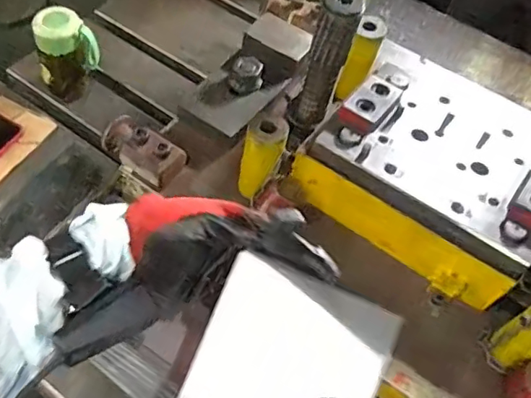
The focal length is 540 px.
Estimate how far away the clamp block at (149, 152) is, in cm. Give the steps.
Opposite edges: (107, 126), (177, 175)
True span ~ 9.5 cm
Span in pixels = sqrt((177 - 107)**2 + (175 - 126)**2) = 85 px
Depth = focal length * true span / span in pixels = 540 * 9.5 / 85 = 60.4 cm
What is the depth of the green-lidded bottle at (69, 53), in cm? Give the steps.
Opposite edges: (54, 5), (74, 101)
True span ~ 14.3 cm
Span in pixels = sqrt((74 - 54)**2 + (101 - 5)**2) = 98 px
Depth = focal length * true span / span in pixels = 540 * 14.3 / 98 = 78.8 cm
